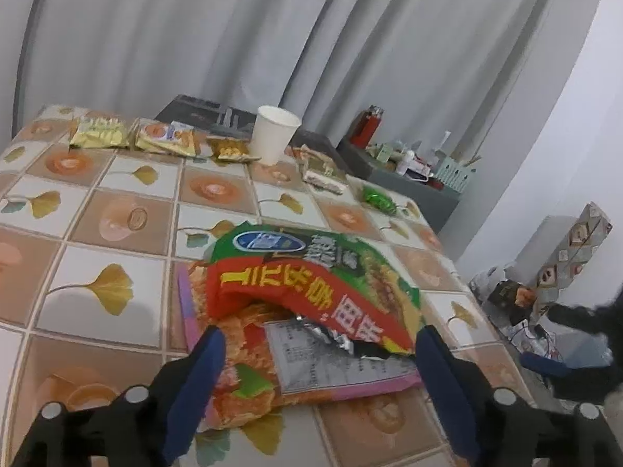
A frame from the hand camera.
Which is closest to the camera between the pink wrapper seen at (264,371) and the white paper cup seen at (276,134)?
the pink wrapper

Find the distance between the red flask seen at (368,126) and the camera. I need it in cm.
126.6 cm

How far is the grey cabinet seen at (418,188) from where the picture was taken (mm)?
1242 mm

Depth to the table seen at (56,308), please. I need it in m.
0.169 m

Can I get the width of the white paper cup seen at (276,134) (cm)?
6.1 cm

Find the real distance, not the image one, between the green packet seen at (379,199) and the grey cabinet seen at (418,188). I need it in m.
0.760 m

